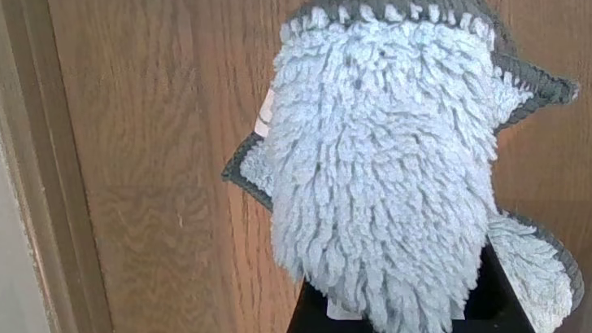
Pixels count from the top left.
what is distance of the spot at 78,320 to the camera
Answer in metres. 0.509 metres
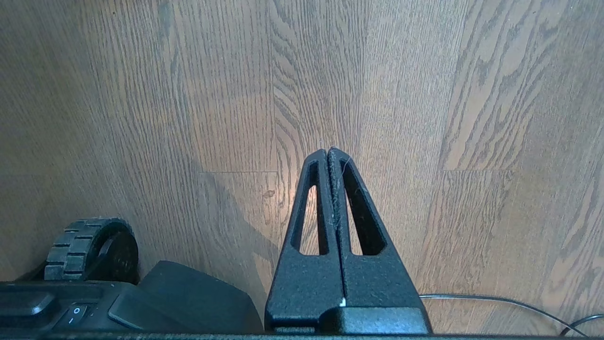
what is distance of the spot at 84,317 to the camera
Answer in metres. 0.311 metres
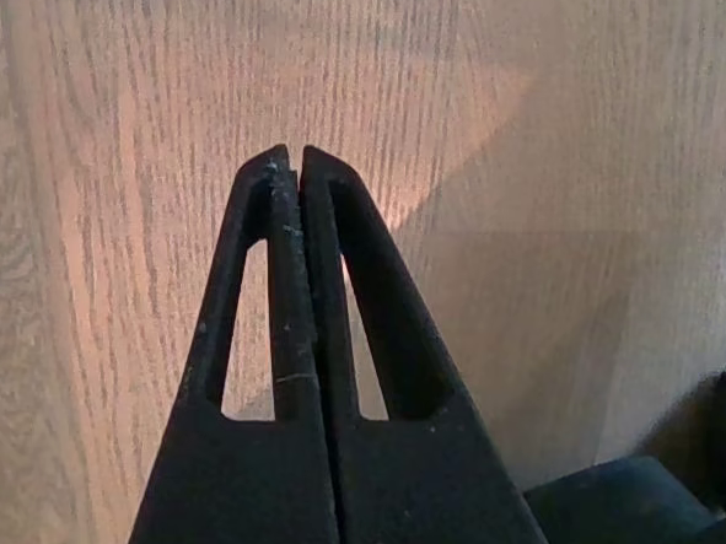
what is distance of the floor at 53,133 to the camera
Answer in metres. 0.443 metres
